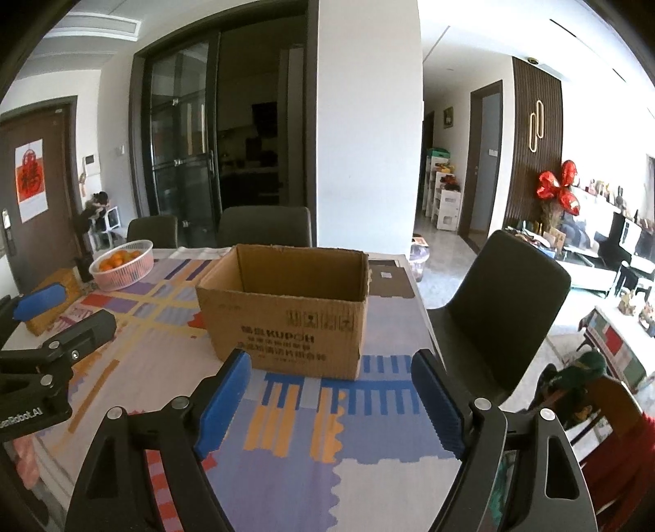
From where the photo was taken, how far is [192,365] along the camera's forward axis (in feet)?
1.212

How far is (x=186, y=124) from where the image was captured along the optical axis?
134.4 cm

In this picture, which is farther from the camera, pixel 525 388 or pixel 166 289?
pixel 525 388

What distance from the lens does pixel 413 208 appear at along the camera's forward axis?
1.403 metres

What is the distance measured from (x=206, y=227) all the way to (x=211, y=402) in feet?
6.466

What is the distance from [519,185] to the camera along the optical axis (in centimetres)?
178.9

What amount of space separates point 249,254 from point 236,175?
10.895 ft

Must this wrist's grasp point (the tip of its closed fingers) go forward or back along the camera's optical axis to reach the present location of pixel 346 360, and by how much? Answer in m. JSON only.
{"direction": "forward", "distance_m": 0.202}

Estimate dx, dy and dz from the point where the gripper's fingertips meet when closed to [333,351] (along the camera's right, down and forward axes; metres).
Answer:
(0.002, 0.056, 0.195)

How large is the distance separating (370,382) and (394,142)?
130.3 centimetres

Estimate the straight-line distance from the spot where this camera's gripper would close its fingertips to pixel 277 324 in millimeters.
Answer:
197

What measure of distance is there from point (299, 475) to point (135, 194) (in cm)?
224.4

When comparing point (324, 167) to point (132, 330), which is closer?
point (132, 330)

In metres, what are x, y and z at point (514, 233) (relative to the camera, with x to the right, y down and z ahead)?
(1.680, -0.447, 1.837)

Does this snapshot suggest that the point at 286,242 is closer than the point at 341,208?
Yes

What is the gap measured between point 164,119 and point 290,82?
1019 mm

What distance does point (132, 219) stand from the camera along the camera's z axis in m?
1.629

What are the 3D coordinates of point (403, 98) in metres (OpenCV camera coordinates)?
(0.401, -1.012, 1.084)

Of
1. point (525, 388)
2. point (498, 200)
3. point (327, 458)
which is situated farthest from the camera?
point (498, 200)

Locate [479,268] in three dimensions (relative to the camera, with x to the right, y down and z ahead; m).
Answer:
(0.486, -0.043, 0.729)

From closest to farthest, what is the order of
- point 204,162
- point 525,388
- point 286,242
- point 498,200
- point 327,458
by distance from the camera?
point 327,458 → point 286,242 → point 525,388 → point 204,162 → point 498,200

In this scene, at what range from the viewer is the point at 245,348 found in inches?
13.79

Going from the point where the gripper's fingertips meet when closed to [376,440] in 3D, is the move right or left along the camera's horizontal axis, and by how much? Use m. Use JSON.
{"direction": "right", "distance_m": 0.056}

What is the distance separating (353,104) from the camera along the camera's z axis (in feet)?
3.725

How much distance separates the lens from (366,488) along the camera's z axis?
215 mm

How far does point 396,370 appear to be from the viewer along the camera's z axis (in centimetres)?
37.6

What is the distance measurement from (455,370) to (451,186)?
10.797 ft
